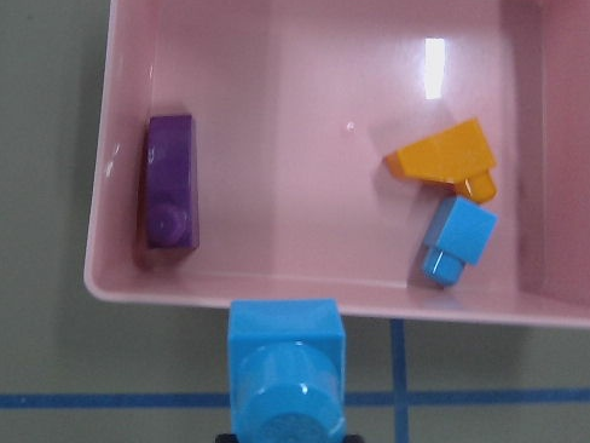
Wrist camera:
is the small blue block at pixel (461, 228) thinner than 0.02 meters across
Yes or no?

no

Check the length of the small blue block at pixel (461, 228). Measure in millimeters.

It's about 59 millimeters long.

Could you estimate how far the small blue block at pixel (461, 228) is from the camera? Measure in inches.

15.4 inches.

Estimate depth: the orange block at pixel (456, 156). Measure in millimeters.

Depth: 398 millimeters.

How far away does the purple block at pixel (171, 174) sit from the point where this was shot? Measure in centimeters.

I'd estimate 38.8 centimeters.

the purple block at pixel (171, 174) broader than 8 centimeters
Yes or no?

no

